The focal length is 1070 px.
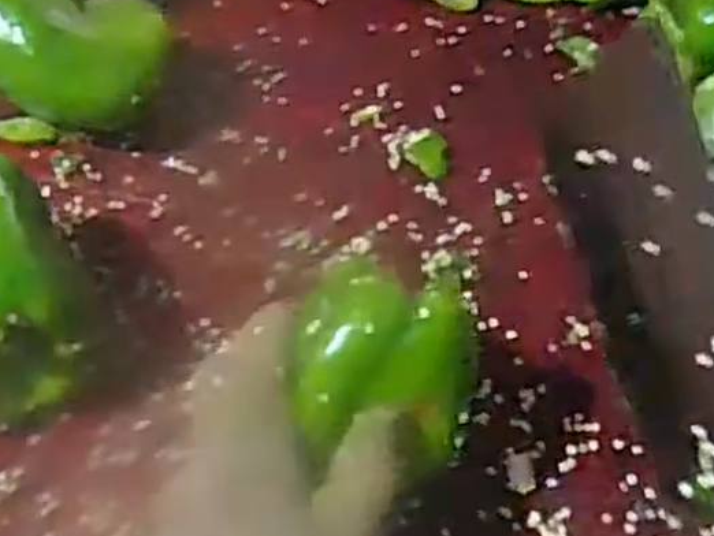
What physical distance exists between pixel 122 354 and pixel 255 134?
0.157 metres

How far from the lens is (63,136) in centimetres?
59.4

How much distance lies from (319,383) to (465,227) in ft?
0.598

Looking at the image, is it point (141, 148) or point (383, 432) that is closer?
point (383, 432)

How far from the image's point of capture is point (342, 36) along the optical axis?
2.123 ft

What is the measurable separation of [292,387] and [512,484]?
134 millimetres

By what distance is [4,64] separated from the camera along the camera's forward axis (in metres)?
0.553

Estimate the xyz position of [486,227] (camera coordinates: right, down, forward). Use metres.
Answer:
(0.067, -0.021, 0.564)

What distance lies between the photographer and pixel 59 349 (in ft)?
1.505

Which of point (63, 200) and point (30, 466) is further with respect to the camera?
point (63, 200)

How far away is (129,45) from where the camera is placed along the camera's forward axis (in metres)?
0.573

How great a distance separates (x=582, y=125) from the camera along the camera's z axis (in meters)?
0.601

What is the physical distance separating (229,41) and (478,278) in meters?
0.220

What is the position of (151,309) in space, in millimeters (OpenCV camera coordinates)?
(-103, 21, 529)

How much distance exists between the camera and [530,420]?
0.506 meters

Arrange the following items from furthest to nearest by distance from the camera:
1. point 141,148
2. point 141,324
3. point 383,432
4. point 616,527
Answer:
point 141,148 > point 141,324 > point 616,527 > point 383,432

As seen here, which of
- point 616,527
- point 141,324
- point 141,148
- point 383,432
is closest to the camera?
point 383,432

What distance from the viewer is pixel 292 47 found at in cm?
64.2

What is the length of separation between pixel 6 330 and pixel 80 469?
8.2 centimetres

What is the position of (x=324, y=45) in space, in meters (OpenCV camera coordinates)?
(-0.019, -0.134, 0.642)

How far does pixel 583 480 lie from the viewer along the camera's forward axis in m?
0.487

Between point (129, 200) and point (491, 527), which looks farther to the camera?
point (129, 200)

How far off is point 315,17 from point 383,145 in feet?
0.368
